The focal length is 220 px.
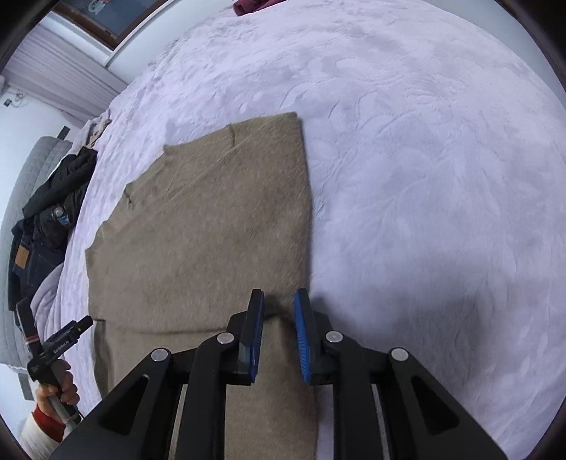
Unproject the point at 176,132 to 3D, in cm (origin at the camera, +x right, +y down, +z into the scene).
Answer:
(-14.4, -15.6, 25.9)

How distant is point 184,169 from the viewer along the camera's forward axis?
22.7 centimetres

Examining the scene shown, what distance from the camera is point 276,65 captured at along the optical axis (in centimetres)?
20.2

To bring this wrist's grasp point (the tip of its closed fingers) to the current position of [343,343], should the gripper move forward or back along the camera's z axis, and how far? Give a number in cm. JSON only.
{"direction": "back", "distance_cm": 5.6}

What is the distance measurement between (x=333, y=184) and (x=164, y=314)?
19.4 cm

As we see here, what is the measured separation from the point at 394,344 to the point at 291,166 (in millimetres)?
142

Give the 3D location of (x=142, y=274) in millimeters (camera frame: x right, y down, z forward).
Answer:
(-163, 40, 225)

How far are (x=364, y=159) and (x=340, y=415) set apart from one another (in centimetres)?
14.8

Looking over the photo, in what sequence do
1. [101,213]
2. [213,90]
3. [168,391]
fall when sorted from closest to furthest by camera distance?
[168,391], [213,90], [101,213]

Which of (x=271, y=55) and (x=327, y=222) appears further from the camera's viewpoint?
(x=271, y=55)

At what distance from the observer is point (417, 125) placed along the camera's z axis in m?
0.121

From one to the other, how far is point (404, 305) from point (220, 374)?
102mm

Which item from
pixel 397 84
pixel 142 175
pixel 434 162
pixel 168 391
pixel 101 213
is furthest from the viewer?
pixel 101 213

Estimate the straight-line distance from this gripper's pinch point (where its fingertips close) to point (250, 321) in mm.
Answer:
39

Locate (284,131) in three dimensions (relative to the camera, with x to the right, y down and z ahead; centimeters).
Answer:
(0.6, -9.5, 17.1)

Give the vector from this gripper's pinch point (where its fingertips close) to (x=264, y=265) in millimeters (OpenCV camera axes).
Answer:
(-10, -20, 23)

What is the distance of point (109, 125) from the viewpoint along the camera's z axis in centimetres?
68.5

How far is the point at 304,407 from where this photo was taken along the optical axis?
0.362ft

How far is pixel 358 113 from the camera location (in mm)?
147

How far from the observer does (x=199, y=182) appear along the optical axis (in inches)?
8.25

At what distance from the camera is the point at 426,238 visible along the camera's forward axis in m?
0.107

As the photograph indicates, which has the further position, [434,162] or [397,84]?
[397,84]

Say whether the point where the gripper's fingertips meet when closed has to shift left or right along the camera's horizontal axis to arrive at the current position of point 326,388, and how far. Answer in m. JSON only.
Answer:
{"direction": "right", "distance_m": 0.030}

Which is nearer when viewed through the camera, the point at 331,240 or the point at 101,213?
the point at 331,240

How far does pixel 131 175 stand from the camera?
31.9 cm

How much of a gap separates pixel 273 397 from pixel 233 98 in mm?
300

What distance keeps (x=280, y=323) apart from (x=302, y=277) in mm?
34
